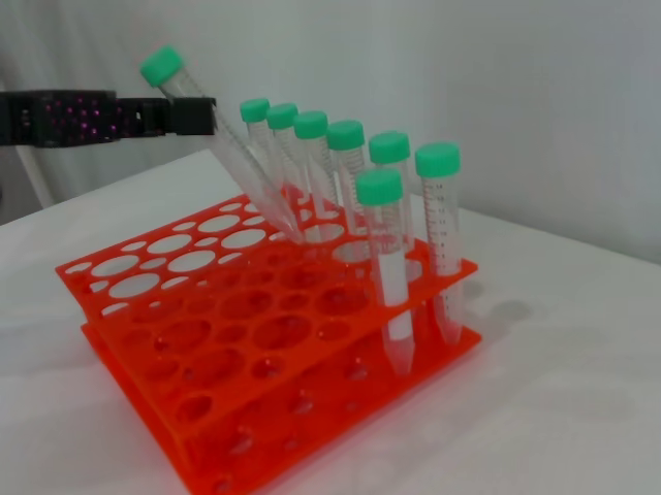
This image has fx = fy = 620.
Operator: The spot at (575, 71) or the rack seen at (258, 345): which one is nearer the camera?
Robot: The rack seen at (258, 345)
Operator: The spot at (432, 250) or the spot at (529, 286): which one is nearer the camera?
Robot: The spot at (432, 250)
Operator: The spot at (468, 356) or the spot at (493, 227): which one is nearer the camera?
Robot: The spot at (468, 356)
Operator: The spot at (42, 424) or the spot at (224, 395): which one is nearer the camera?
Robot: The spot at (224, 395)
